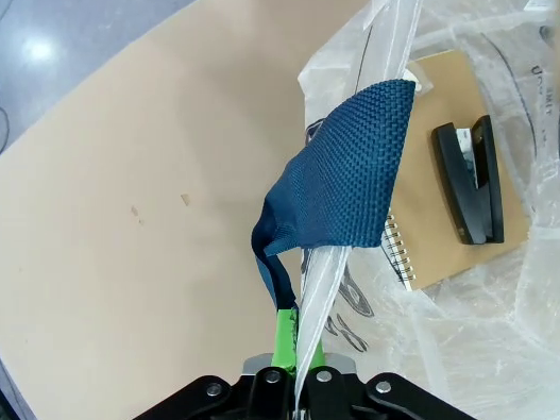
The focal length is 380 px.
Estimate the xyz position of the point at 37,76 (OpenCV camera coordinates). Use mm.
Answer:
(-1049, -587, 1363)

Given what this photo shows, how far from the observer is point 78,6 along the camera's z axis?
1.343 metres

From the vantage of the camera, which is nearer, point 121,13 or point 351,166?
point 351,166

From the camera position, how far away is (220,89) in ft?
1.245

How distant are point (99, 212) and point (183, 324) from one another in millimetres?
154

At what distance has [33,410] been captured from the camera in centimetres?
40.7

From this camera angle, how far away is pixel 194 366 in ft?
1.258

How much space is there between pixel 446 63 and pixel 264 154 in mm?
192

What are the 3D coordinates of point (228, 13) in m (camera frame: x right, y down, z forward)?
(-0.058, -0.213, 0.378)

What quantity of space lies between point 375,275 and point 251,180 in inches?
5.97

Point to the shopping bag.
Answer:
[533, 309]

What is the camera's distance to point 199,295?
0.382 metres

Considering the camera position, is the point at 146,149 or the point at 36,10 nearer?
the point at 146,149

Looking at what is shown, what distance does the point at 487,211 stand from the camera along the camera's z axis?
0.901 feet

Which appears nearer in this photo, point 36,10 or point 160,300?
point 160,300

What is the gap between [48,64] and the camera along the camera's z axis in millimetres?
1357

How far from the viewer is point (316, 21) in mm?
369

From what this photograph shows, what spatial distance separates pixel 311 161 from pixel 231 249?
0.266m
